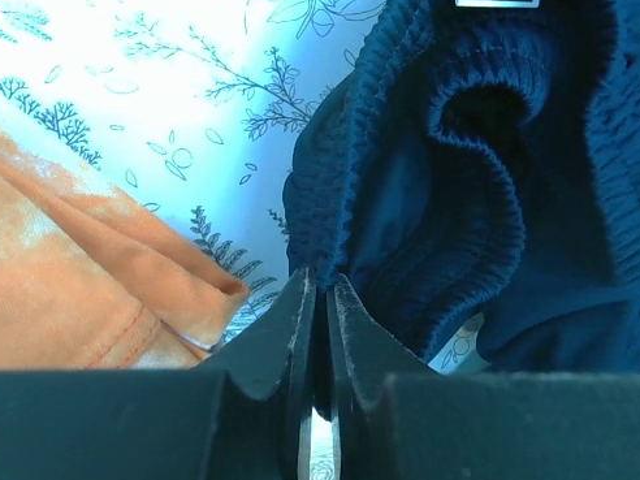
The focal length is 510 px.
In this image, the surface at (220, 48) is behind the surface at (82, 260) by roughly 26 millimeters.
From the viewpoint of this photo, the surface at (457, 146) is 159 millimeters away.
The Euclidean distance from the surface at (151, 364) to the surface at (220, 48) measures 113 millimeters.
